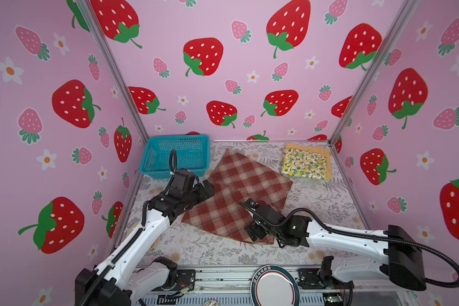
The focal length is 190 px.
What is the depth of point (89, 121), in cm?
76.4
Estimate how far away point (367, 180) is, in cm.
95.6
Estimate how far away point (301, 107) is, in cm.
109.4
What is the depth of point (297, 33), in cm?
81.1
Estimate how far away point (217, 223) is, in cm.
88.3
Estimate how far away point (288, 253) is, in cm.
82.0
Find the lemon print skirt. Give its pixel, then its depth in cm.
(310, 165), 107.9 cm
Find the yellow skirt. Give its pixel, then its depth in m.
(319, 150), 1.182 m
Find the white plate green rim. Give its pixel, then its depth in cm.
(273, 286), 73.6 cm
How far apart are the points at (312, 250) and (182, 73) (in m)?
1.01
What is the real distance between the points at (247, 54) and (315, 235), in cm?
78.0
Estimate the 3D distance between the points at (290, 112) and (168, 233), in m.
0.90
